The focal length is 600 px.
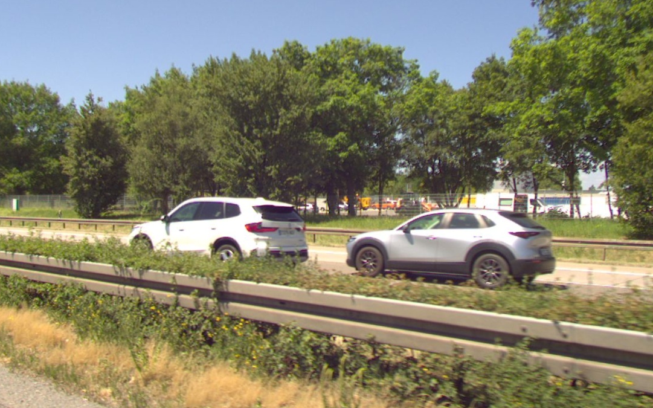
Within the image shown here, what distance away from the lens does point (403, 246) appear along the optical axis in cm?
942

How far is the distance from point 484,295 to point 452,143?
4368cm

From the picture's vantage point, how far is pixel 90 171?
43.2 metres

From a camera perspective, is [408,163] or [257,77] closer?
[257,77]

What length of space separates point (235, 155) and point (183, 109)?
669cm

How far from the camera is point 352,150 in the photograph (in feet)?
134

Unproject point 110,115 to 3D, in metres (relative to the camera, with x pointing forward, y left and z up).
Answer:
(45.30, 16.77, 6.69)

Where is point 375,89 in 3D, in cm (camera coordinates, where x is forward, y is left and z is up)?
(4386, -346, 803)

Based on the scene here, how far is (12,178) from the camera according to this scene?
239 feet

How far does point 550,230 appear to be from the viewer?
35.3ft

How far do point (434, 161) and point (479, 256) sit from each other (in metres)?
44.4

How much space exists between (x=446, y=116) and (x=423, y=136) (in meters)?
2.32

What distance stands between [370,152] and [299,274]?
37.0 m

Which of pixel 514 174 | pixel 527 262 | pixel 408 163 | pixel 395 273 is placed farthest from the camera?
pixel 408 163

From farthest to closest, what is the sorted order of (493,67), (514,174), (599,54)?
(493,67) > (514,174) > (599,54)

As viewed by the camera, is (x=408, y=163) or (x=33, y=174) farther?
(x=33, y=174)

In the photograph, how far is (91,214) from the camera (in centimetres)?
4430

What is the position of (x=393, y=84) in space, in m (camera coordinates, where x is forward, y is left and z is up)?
(44.11, -4.81, 8.40)

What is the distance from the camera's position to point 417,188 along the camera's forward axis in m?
59.8

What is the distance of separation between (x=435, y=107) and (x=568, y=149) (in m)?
9.71

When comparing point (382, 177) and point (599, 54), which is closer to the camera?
point (599, 54)

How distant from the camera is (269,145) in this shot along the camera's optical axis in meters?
34.5

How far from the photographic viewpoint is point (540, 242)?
11.1 metres
